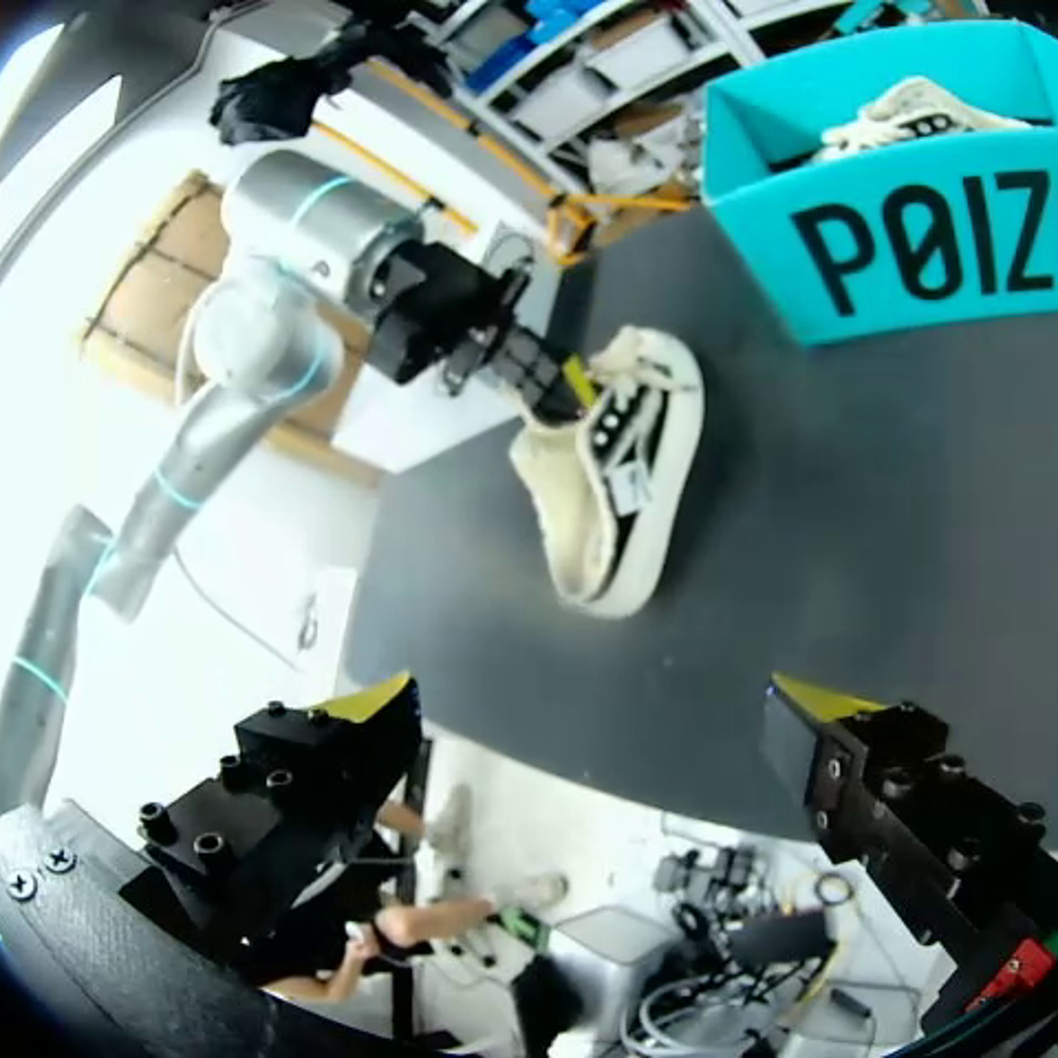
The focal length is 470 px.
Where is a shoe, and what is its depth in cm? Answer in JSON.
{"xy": [605, 474], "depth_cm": 32.1}
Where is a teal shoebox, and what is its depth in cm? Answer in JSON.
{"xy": [873, 241], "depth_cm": 21.6}
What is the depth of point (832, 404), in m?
0.306
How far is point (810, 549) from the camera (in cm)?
28.5
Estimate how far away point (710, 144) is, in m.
0.269
